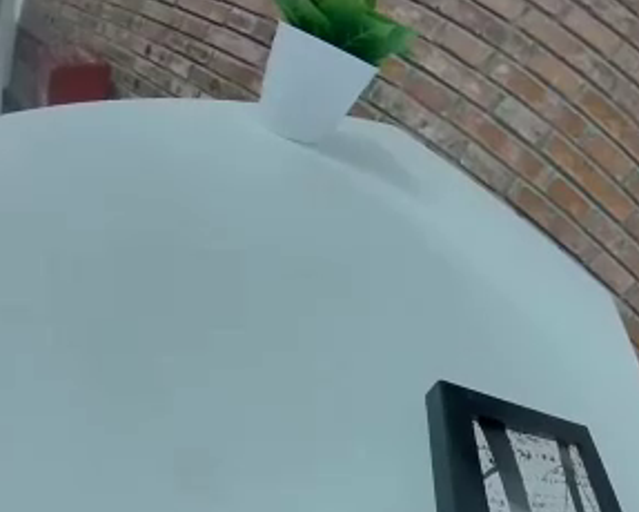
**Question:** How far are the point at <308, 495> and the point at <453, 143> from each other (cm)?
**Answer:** ~72.2cm.

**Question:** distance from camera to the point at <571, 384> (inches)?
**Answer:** ~7.8in.

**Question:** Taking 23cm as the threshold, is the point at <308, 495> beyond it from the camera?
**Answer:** No.

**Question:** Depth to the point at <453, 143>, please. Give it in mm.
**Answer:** ~684mm.

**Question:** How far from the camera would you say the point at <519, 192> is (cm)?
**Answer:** ~62.8cm.

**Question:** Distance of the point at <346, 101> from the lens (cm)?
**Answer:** ~35.1cm.

